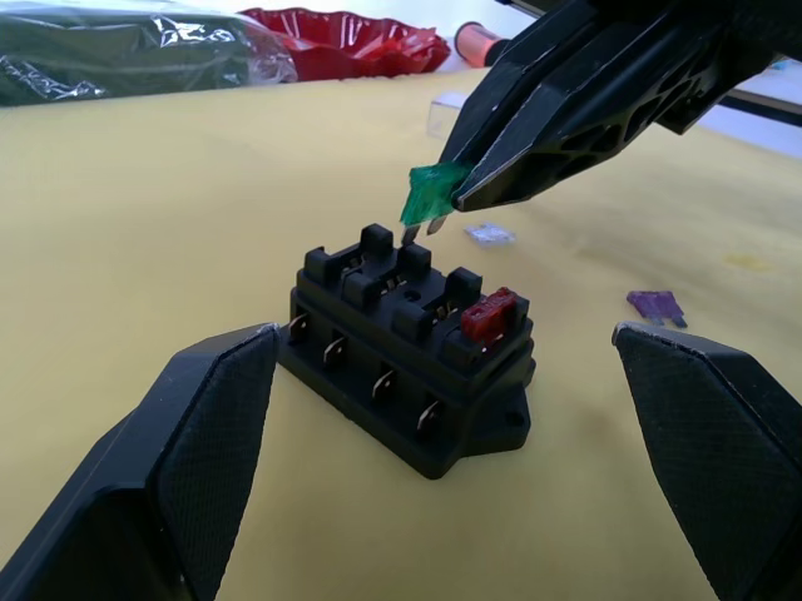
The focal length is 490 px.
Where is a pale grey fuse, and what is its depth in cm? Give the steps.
Position in the image: (489, 233)
Endpoints: (468, 234), (513, 234)
Size in pixels = 513 - 468 = 45 px
Actual size ≈ 2.3 cm
Depth = focal length * actual size / size in pixels = 490 * 2.3 / 45 = 25.0 cm
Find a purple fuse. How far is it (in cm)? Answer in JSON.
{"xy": [658, 304], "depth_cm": 19.9}
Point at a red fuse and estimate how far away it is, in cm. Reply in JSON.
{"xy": [489, 317], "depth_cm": 12.4}
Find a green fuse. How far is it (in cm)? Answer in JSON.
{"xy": [429, 193], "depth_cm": 10.8}
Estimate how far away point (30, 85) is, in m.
0.326
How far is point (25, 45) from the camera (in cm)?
32.3
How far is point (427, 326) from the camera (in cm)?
12.9
